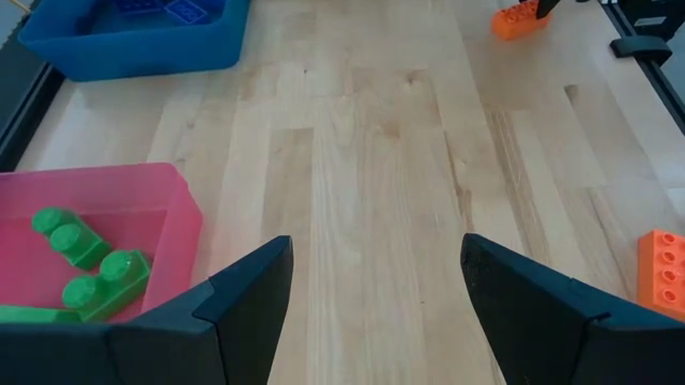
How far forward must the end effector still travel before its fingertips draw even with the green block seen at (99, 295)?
About 14.0cm.

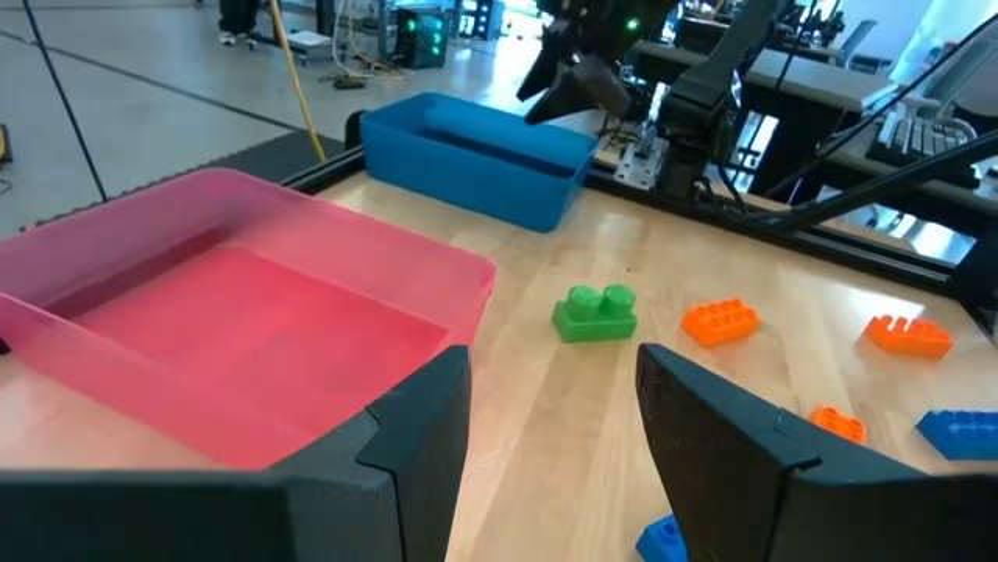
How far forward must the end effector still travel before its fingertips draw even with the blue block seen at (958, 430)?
About 21.9cm.

